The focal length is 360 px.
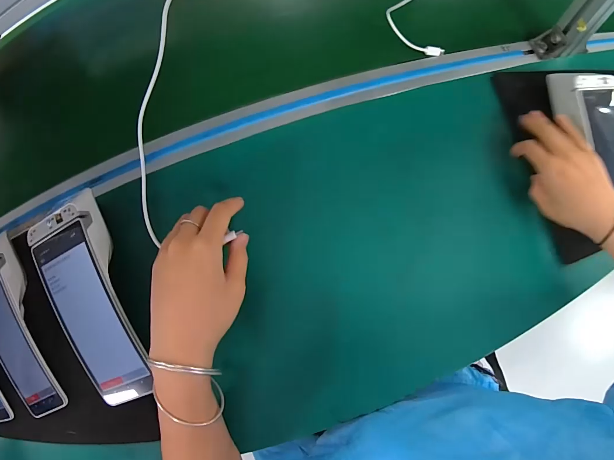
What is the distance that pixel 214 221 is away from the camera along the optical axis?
272 millimetres

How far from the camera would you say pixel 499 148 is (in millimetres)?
340

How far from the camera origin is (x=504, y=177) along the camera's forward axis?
334 mm

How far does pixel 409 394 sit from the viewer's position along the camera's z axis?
309 mm

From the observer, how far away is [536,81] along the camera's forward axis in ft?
1.15

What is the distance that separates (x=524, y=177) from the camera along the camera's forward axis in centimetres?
33.5

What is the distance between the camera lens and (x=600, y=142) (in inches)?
11.52

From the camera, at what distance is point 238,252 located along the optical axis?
0.984 ft

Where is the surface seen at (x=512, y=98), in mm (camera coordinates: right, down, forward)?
(238, -155, 354)

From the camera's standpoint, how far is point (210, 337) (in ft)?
0.82
